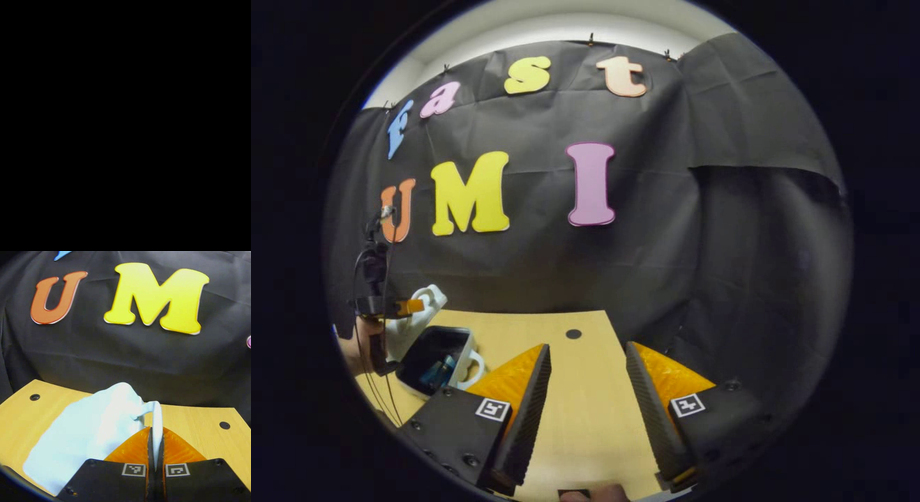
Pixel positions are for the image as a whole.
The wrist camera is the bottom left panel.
depth of the spot at pixel (198, 372)
[metres] Return JSON. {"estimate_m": 0.44}
What's the depth of the table at (209, 437) in this frame? [metres] Return JSON. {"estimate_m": 0.36}
Along the viewing direction, how far away is the spot at pixel (238, 291)? [metres] Return JSON. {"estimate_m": 0.26}
